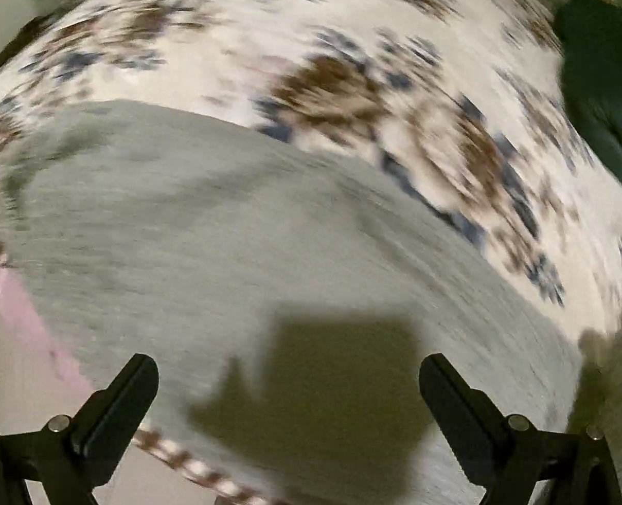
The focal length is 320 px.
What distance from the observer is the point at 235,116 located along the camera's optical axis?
0.29 m

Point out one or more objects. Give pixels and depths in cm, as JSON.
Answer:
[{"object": "pants", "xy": [225, 265], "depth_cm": 21.4}, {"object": "bed", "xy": [337, 16], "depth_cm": 39.5}]

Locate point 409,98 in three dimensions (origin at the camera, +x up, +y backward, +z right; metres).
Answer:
(0.185, -0.335, 0.121)

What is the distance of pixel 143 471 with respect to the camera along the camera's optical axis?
497 millimetres

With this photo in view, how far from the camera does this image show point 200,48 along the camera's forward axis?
0.33 meters

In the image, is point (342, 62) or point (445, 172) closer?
point (445, 172)

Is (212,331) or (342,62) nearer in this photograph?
(212,331)

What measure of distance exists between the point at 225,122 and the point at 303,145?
0.08 metres

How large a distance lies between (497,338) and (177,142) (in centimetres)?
31.9

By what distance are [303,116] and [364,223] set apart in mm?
139

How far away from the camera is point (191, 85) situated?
0.991ft

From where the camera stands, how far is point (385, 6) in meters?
0.43

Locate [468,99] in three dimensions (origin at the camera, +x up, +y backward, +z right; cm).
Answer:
(21.1, -35.7, 21.9)

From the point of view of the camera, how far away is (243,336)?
0.20 m

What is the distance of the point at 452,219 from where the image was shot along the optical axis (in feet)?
0.92

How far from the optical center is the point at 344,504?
171mm

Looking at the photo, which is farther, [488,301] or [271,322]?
[488,301]

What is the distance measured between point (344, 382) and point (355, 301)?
5.7cm
